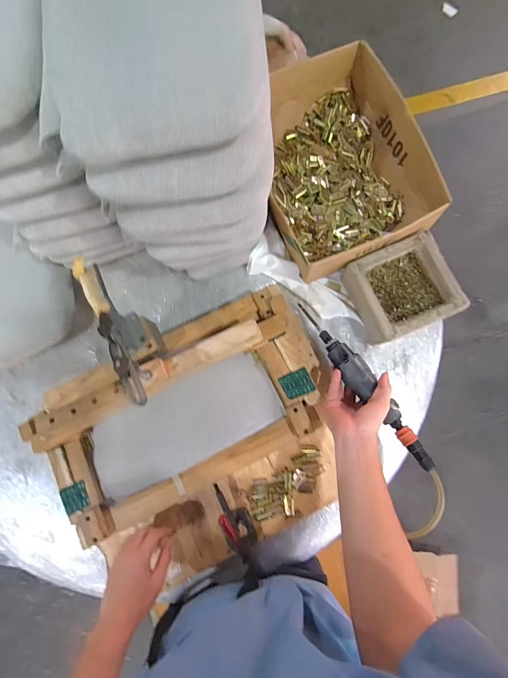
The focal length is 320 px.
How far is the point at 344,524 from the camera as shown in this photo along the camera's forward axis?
438mm

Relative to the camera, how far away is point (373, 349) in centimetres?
66.0

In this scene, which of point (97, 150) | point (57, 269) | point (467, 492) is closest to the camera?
point (97, 150)

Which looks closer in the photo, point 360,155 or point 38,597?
point 360,155

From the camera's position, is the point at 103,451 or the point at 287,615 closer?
the point at 287,615

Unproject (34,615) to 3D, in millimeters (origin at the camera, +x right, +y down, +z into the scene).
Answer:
(-1029, 1292, 1499)

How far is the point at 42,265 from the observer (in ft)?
2.123

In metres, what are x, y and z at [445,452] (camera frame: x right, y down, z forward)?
(0.880, 0.522, 1.469)

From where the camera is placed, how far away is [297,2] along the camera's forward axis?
1.643 metres

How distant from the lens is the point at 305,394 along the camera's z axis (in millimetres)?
591

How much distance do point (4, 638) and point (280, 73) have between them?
2.404 metres

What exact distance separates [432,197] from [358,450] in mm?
480

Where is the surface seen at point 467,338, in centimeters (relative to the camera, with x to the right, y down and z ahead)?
(100.7, -0.4, 151.3)

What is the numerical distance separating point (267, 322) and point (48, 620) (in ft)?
6.285

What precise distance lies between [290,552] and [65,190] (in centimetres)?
72.0

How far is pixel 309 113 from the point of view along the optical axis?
71.7 centimetres

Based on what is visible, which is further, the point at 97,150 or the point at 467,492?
the point at 467,492

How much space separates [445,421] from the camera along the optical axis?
57.80 inches

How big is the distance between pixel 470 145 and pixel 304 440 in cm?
194.4

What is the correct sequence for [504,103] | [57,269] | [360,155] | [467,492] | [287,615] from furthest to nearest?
[504,103] > [467,492] > [360,155] > [57,269] > [287,615]

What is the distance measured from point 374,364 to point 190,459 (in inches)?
15.85

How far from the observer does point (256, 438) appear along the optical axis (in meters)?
0.590

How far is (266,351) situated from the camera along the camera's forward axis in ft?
1.998
